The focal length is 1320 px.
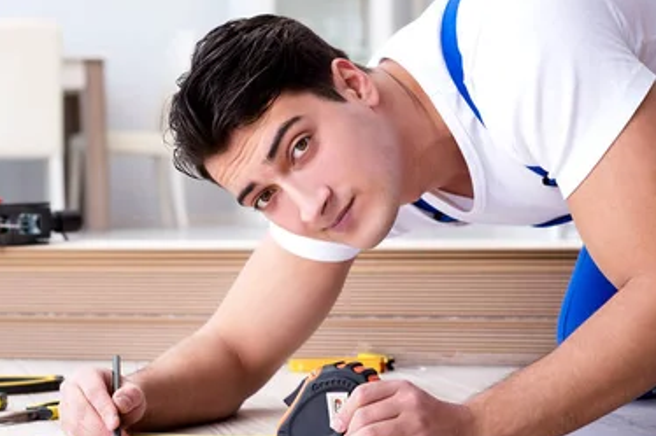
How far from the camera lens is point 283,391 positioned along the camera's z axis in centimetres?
233

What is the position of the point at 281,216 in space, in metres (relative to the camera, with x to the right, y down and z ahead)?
(-0.06, 0.00, 1.61)

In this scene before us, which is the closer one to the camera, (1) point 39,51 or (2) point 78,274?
(2) point 78,274

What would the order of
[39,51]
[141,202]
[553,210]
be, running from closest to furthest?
[553,210] < [39,51] < [141,202]

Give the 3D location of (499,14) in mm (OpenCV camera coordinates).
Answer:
(192, -228, 1488)

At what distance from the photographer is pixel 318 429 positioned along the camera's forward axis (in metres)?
1.58

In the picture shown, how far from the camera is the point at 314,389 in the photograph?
156cm

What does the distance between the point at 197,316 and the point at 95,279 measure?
229 mm

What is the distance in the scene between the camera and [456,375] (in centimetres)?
249

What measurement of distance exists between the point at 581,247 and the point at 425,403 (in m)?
1.09

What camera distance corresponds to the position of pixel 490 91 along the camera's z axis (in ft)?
4.92

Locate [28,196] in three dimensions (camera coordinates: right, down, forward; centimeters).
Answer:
(-210, -15, 922)

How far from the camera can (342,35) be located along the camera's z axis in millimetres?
9110

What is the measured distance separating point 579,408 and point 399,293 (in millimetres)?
1194

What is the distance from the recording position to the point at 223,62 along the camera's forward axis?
1555mm

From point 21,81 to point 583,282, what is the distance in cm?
554

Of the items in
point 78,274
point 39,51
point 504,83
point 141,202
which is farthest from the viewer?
point 141,202

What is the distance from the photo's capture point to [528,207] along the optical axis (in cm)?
176

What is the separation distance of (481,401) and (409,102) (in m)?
0.40

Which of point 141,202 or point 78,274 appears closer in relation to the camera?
point 78,274

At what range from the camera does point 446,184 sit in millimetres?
1759

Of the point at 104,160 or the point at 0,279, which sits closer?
the point at 0,279

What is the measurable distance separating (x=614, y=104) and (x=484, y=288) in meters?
1.21
